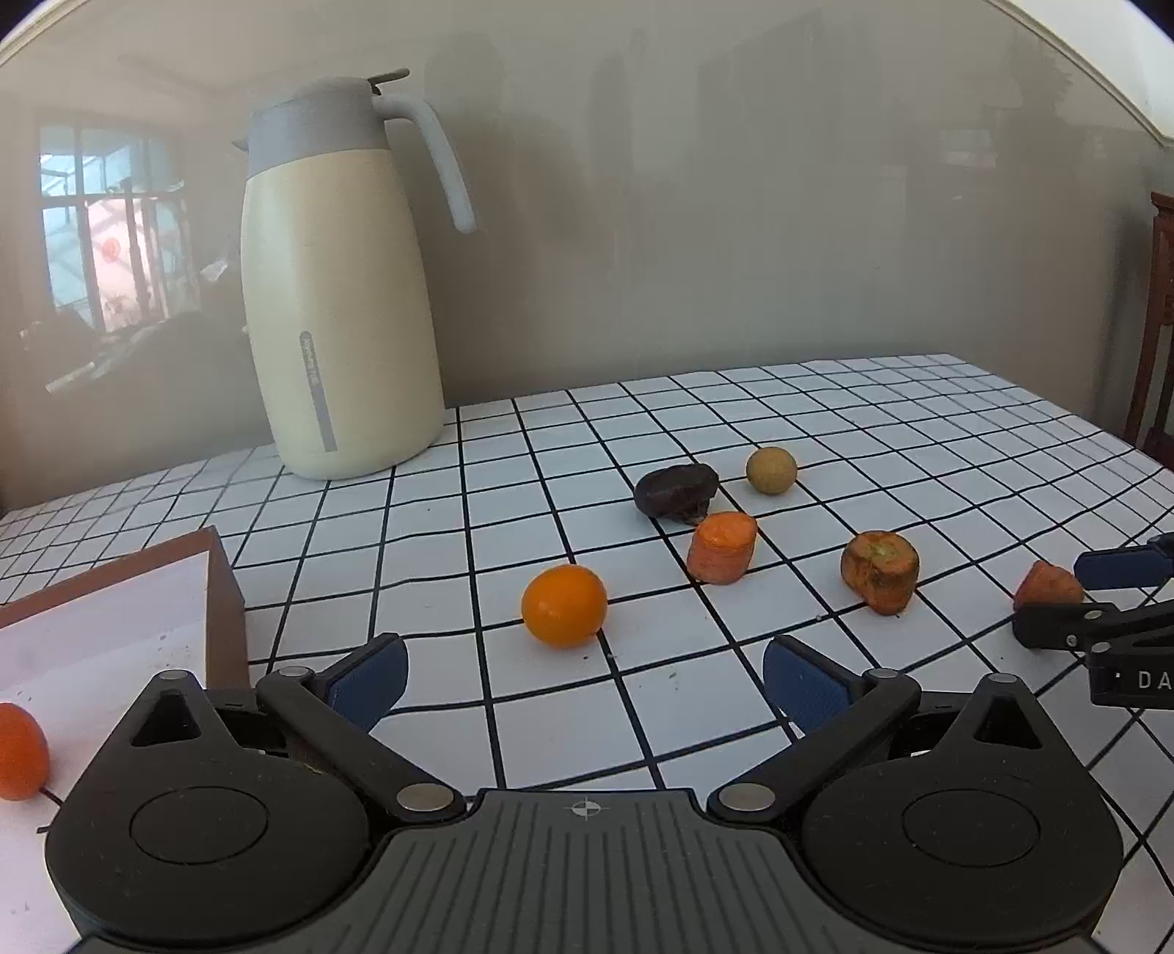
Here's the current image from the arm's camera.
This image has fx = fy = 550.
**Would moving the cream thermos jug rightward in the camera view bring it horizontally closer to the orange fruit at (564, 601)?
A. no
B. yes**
B. yes

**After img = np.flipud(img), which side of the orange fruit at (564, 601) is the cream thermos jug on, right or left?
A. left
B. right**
A. left

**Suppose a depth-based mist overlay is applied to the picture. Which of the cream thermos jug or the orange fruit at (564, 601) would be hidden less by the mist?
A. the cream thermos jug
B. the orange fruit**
B. the orange fruit

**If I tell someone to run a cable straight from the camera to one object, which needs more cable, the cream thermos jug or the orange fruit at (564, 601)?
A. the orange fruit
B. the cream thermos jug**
B. the cream thermos jug

